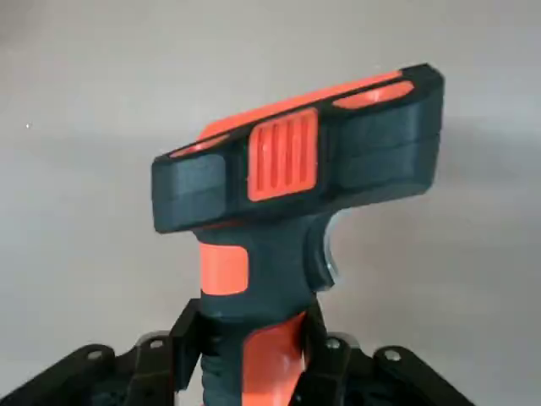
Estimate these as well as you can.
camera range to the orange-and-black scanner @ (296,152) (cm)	9.3
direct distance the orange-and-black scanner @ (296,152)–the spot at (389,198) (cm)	3.0
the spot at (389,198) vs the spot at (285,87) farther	spot at (285,87)
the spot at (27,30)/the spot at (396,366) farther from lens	spot at (27,30)
